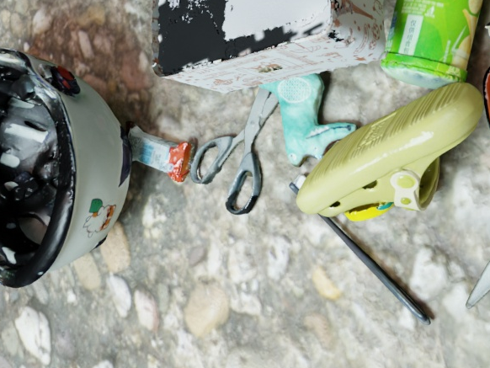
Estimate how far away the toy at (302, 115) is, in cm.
70.6
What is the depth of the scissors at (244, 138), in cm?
75.2
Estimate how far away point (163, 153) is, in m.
0.797
